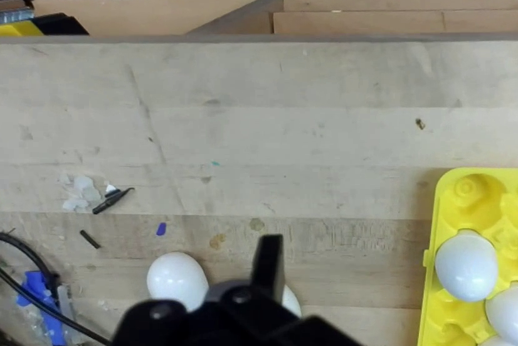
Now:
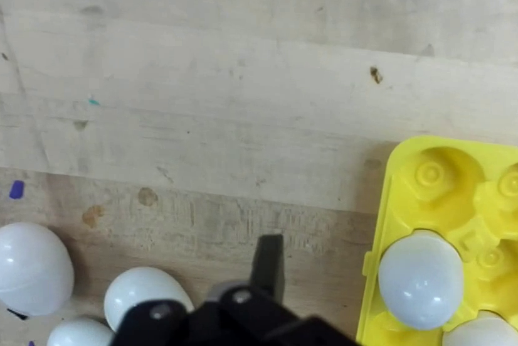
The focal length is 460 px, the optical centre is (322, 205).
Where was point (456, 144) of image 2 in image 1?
[484, 171]
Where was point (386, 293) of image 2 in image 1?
[442, 277]
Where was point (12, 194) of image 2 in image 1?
[158, 232]
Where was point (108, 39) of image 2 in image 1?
[224, 120]
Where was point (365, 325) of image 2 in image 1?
[428, 299]
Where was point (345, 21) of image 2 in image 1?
[395, 90]
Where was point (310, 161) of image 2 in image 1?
[375, 187]
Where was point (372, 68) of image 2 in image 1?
[417, 119]
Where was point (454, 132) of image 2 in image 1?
[481, 157]
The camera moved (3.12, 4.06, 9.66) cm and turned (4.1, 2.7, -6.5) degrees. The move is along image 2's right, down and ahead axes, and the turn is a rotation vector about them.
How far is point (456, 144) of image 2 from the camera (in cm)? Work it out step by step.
In image 1: (484, 171)
Lens distortion: small
Without the rotation = (484, 171) rotated by (-4.1, -2.7, 6.5) degrees = (461, 221)
Shift in y = 221 - 144 = 77 px
Pixels from centre = 221 - 205 = 16 px
Depth = (focal length × move down - pixels from centre × move ahead) / shift = (460 × 4.06 - 16 × 9.66) / 77 = (1867.6 - 154.56) / 77 = 1713.04 / 77 = 22.2 cm
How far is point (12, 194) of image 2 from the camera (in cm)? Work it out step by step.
In image 1: (158, 232)
Lens distortion: small
Without the rotation = (158, 232) rotated by (-4.1, -2.7, 6.5) degrees = (128, 245)
Shift in x = 128 - 12 = 116 px
Pixels from centre = 128 - 322 = -194 px
Depth = (focal length × move right - pixels from centre × move ahead) / shift = (460 × 3.12 - (-194) × 9.66) / 116 = (1435.2 - (-1874.04)) / 116 = 3309.24 / 116 = 28.5 cm
